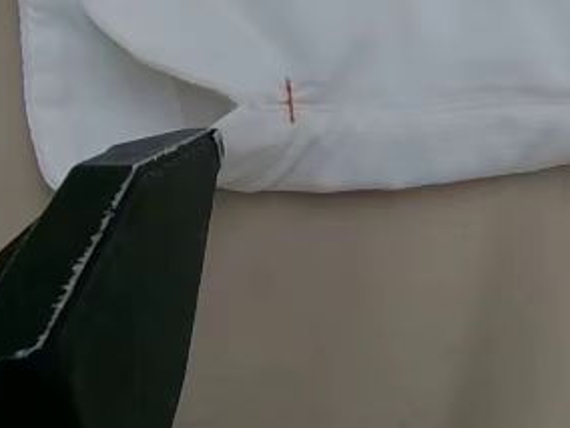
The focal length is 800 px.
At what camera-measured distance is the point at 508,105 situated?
0.191 meters

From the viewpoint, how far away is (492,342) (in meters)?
0.185

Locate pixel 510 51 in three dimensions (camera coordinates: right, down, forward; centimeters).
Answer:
(5.7, -4.1, 19.2)

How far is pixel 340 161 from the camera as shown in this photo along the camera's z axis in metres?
0.178

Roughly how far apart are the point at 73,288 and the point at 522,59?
0.510ft

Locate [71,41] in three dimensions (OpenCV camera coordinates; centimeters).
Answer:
(-4.1, -3.4, 16.1)

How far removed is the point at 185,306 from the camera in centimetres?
9.1

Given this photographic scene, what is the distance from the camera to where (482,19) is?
191mm

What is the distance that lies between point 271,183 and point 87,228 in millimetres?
106

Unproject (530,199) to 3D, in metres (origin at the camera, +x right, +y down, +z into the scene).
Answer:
(0.062, -0.003, 0.196)

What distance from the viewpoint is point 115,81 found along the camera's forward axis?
0.163 m

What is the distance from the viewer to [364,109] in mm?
180

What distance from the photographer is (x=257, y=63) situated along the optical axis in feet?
0.562

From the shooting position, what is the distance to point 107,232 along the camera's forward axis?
0.069 metres

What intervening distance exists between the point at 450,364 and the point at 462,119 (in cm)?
5.7

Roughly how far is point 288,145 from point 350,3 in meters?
0.036
